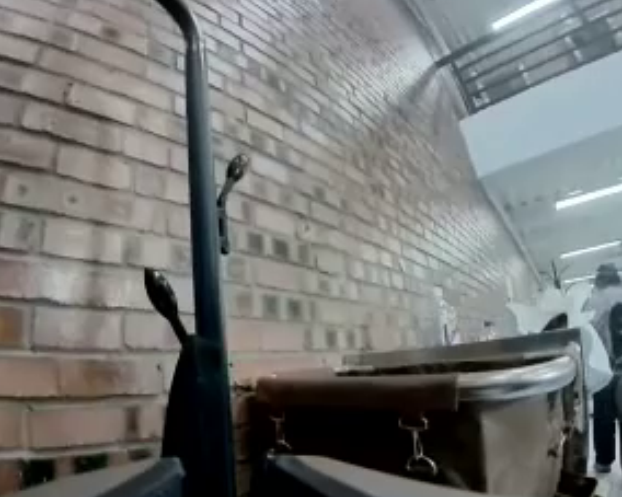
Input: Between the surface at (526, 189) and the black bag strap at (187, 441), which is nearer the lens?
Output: the black bag strap at (187, 441)
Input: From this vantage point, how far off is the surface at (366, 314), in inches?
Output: 35.6 inches
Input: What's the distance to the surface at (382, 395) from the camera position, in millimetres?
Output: 322 millimetres
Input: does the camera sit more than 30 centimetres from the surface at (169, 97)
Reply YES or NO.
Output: YES
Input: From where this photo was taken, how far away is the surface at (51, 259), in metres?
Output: 0.341 metres
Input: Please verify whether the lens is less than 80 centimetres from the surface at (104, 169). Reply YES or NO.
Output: YES
